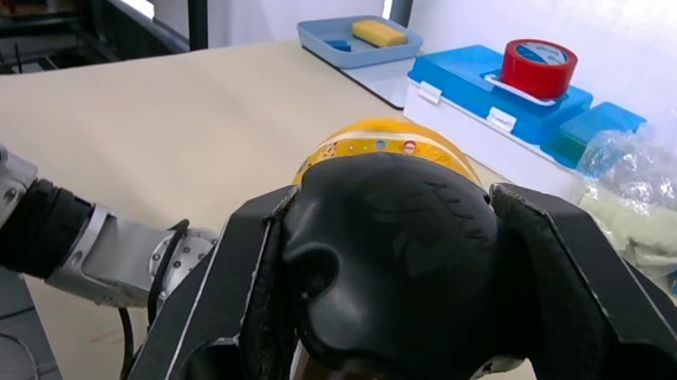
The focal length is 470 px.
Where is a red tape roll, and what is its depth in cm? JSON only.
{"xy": [536, 67], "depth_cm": 59.9}
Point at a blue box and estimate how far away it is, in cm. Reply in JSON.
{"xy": [317, 33], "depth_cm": 89.8}
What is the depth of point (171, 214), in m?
0.465
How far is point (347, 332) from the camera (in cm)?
6.6
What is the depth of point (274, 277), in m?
0.071
